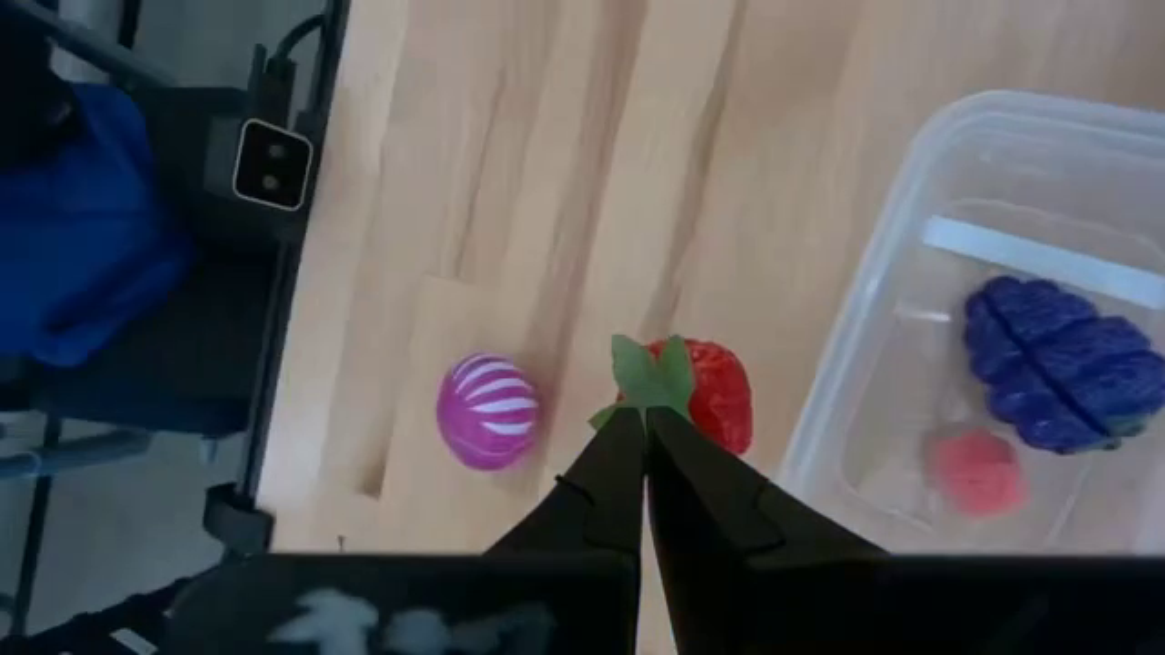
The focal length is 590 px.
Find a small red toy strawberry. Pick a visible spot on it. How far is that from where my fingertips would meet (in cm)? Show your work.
Where the fingertips would meet: pixel (641, 430), depth ≈ 10.9 cm
Small red toy strawberry: pixel (681, 373), depth ≈ 12.2 cm
Forward = object depth - fingertip depth = 12.2 - 10.9 = 1.3 cm
Right of the fingertips ≈ 1.0 cm
Down from the fingertips ≈ -0.9 cm
Total distance = sqrt(forward^2 + right^2 + down^2) = sqrt(1.3^2 + 1.0^2 + (-0.9)^2) = 1.9 cm
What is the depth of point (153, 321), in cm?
73.0
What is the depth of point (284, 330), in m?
0.361
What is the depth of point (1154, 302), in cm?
21.1
